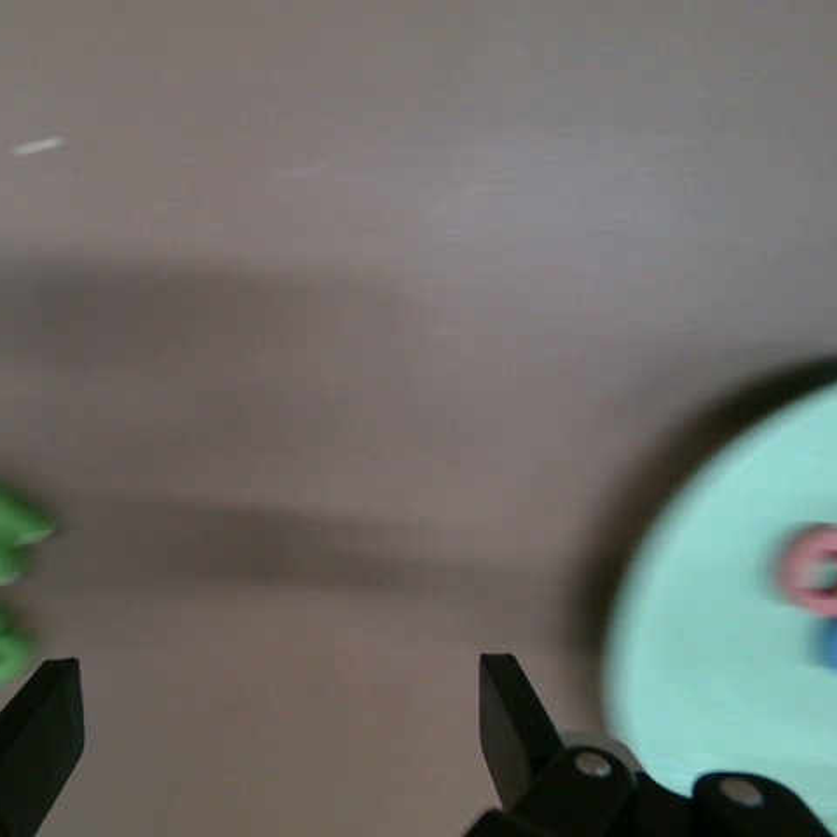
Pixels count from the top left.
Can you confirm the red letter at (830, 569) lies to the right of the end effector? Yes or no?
yes
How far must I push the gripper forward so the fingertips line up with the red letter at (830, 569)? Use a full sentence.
The remaining forward travel before the fingers are even with the red letter at (830, 569) is 71 mm.
